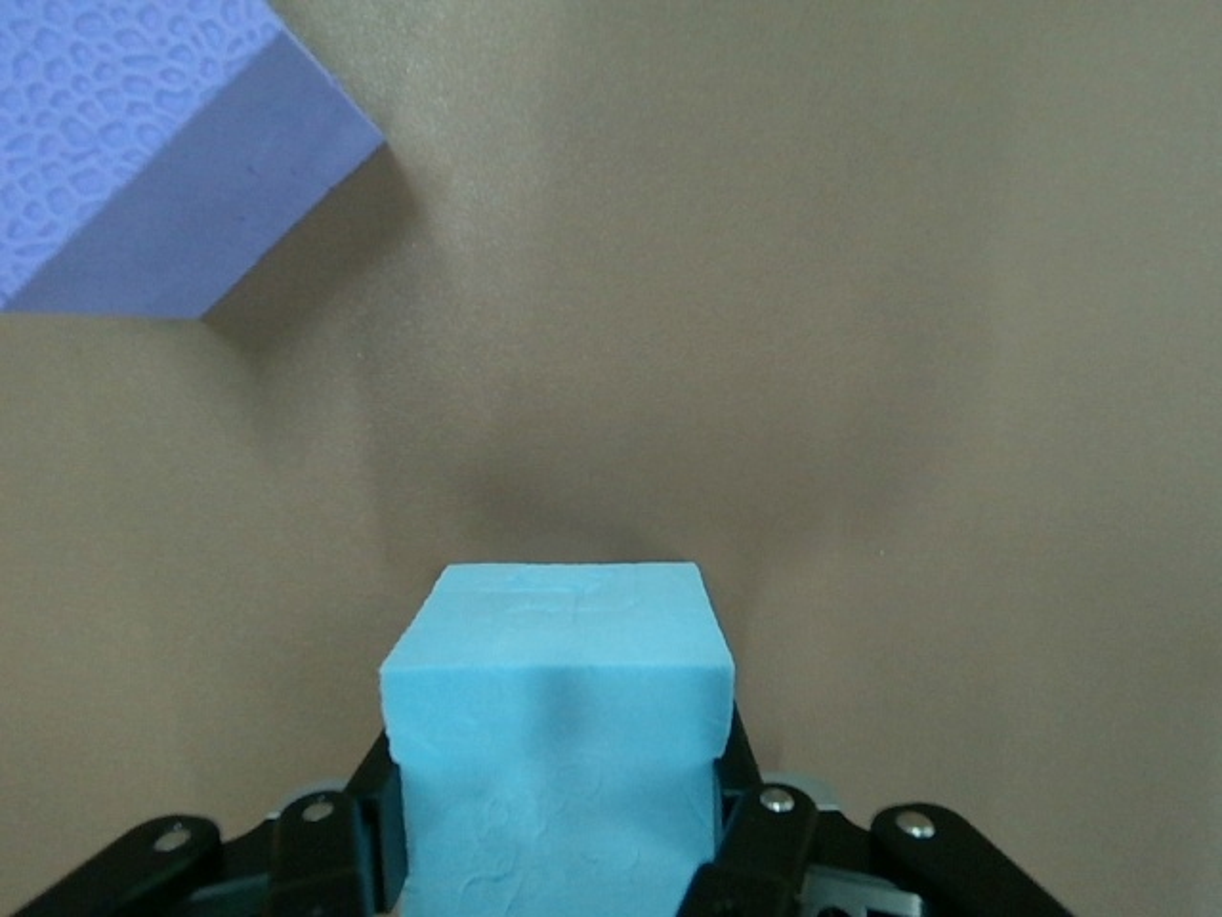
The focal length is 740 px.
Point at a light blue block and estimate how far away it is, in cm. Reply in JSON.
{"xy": [558, 698], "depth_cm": 12.8}
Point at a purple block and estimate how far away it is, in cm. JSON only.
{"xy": [176, 132], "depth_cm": 10.9}
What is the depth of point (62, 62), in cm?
10.5
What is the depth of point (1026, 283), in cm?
17.3
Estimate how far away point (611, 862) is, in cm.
13.3
